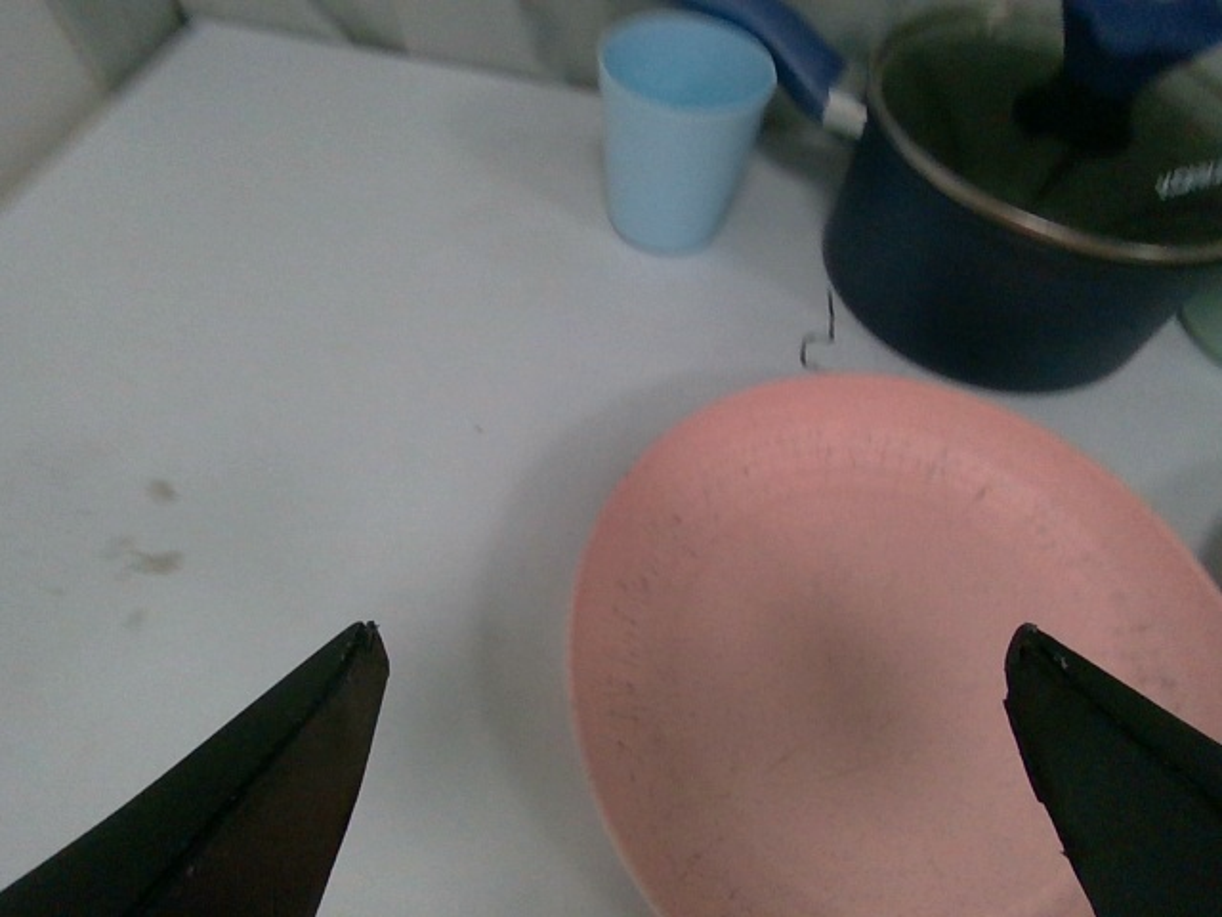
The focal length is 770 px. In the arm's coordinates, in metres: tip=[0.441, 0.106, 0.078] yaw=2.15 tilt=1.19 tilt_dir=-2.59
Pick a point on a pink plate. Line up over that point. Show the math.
Pink plate: at (816, 568)
Spot straight below the gripper: (589, 872)
Error right in the picture ≈ 0.083 m
Error up in the picture ≈ 0.103 m
Picture right, in the arm's axes = (cos(yaw), sin(yaw)) = (cos(2.15), sin(2.15)) = (-0.547, 0.837)
Picture up, in the arm's axes = (-sin(yaw), cos(yaw)) = (-0.837, -0.547)
Move = error right × picture right + error up × picture up = 0.083 × (-0.547, 0.837) + 0.103 × (-0.837, -0.547) = (-0.132, 0.013) m
New position = tip + move = (0.441, 0.106) + (-0.132, 0.013) = (0.309, 0.119) m
Length of the move = √((-0.132)² + 0.013²) = 0.133 m
Lined up before moving (within 0.02 m)? 0.133 ≥ 0.02, so no
